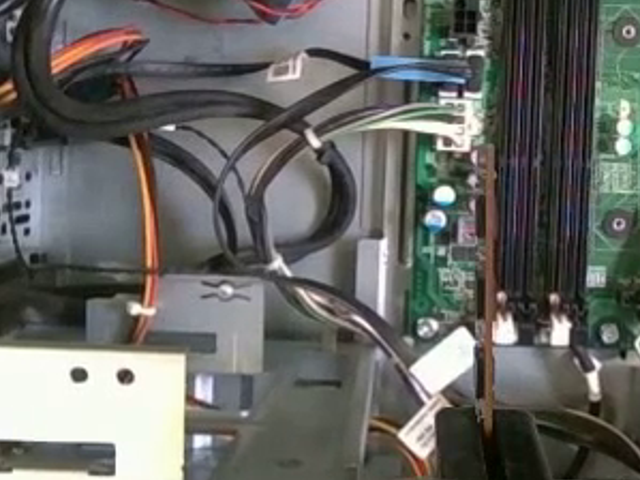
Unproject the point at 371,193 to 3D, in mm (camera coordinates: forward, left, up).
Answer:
(340, -21, 19)

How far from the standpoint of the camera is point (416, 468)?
0.30 metres

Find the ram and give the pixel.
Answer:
(486, 275)

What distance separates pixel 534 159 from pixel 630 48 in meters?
0.06

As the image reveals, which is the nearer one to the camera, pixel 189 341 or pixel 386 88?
pixel 189 341

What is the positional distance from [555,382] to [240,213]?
143mm

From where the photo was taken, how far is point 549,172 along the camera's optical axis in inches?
12.51

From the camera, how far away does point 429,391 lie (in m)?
0.30

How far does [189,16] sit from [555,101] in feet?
0.48

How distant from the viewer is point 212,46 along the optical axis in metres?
0.34

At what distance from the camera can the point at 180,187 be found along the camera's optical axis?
13.58 inches

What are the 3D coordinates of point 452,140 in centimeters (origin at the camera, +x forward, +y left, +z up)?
(29.6, -4.7, 3.5)

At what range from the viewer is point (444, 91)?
0.30 meters

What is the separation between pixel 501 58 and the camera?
31.4cm

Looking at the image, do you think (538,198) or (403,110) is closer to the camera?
(403,110)

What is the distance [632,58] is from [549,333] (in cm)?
11.1

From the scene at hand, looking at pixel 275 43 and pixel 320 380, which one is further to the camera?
pixel 275 43

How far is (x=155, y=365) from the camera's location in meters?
0.19
